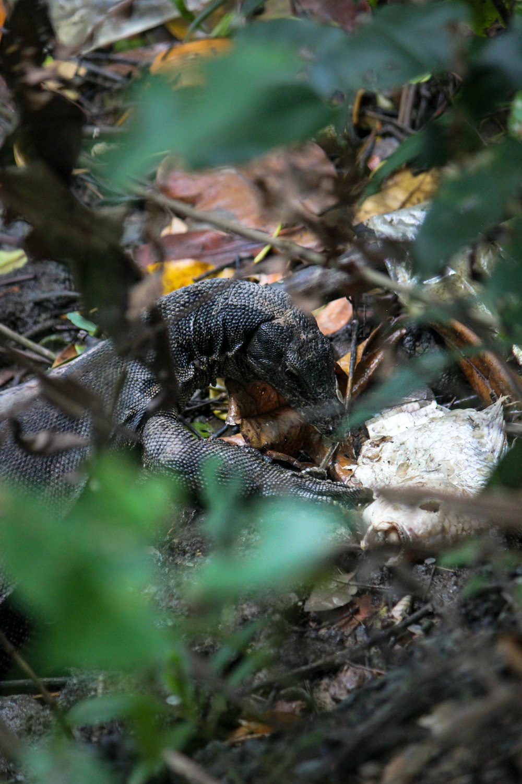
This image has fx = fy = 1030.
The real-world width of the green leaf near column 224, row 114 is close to 4 centimeters.
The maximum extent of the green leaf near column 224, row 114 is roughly 9 centimeters.
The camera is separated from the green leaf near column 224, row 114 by 42 centimeters.
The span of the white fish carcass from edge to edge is 11 centimeters.
